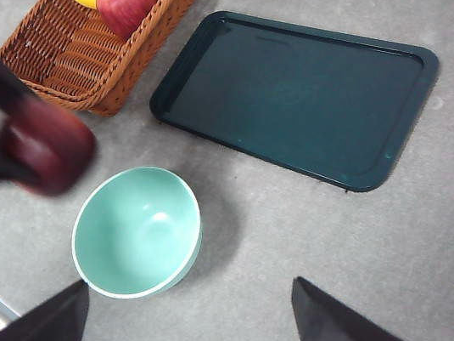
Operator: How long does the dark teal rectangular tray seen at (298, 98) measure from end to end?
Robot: 27.2 cm
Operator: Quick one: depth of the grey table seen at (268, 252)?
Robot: 34.2 cm
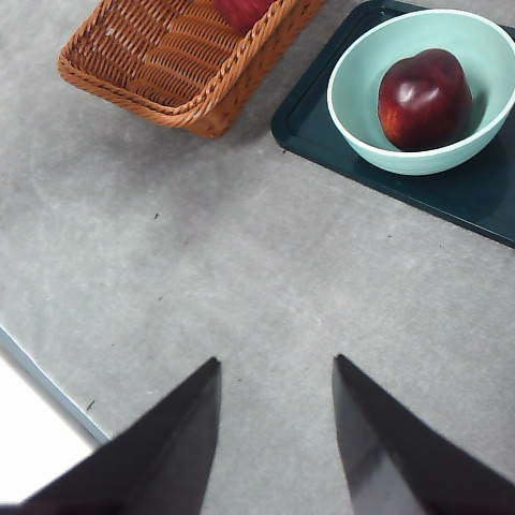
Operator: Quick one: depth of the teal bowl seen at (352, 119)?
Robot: 34.4 cm
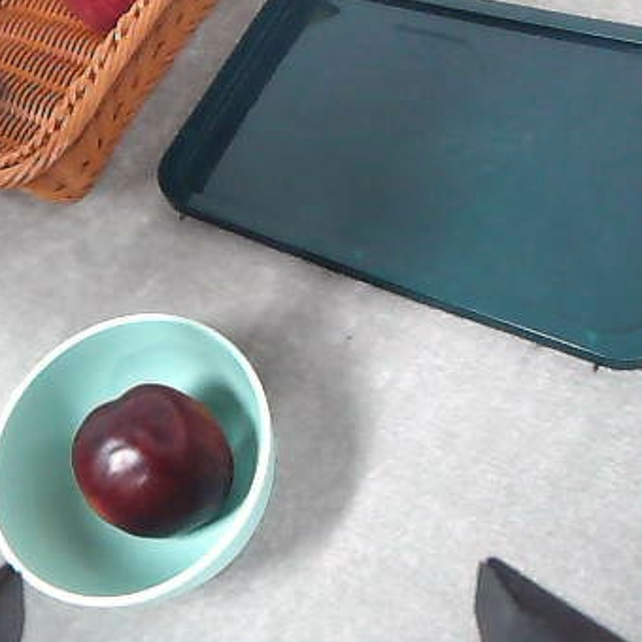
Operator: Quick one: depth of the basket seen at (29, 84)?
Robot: 50.7 cm
